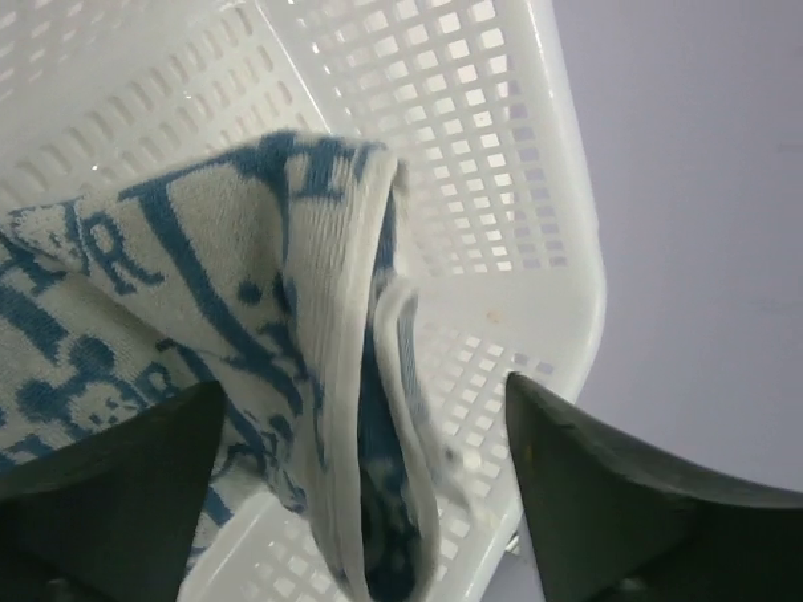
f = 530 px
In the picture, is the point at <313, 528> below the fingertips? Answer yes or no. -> yes
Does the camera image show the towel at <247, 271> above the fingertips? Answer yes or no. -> yes
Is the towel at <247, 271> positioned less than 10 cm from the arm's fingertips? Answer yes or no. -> yes
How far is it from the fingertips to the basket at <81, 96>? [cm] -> 14.0 cm
